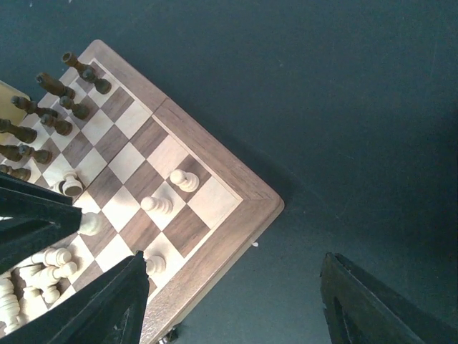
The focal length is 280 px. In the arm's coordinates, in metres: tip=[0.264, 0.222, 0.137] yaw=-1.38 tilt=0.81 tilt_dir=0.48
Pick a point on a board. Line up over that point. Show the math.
Board: pixel (136, 136)
Where the gripper would land: (283, 266)
Error right in the picture: about -0.125 m
Error up in the picture: about 0.115 m
Picture right, in the arm's axes = (cos(yaw), sin(yaw)) = (cos(-1.38), sin(-1.38)) = (0.190, -0.982)
Picture up, in the arm's axes = (-sin(yaw), cos(yaw)) = (0.982, 0.190)
Move = error right * picture right + error up * picture up = -0.125 * (0.190, -0.982) + 0.115 * (0.982, 0.190) = (0.089, 0.145) m
New position = tip + move = (0.264, 0.222) + (0.089, 0.145) = (0.353, 0.367) m
Distance to move = sqrt(0.089^2 + 0.145^2) = 0.170 m
Lined up before moving (within 0.02 m)? 0.170 >= 0.02, so no
